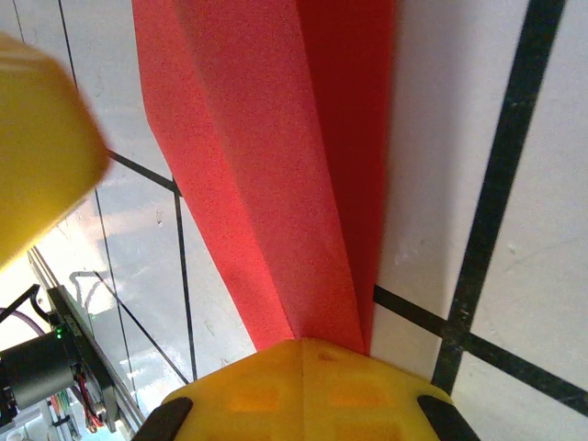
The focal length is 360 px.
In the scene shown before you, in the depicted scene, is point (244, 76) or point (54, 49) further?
point (54, 49)

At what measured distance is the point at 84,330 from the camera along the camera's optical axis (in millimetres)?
370

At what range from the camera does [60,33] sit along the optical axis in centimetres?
17.7

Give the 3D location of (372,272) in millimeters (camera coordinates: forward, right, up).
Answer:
(72, 16, -10)

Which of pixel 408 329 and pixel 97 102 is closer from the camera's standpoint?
pixel 408 329

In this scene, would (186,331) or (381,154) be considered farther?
(186,331)

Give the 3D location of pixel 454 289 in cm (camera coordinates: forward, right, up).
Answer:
(6.0, 2.7, -1.1)

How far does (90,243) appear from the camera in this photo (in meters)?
0.245

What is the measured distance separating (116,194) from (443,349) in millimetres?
165

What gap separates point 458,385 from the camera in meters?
0.064

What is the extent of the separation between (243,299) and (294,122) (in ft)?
0.189

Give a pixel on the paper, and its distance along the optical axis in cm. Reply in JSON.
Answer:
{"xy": [276, 165], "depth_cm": 8.0}

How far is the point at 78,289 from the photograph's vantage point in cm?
33.2

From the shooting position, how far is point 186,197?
119 mm

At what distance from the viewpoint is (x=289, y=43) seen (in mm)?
68

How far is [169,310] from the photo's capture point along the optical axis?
16.5 centimetres

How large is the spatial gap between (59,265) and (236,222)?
37.0cm

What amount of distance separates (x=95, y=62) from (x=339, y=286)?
0.147m
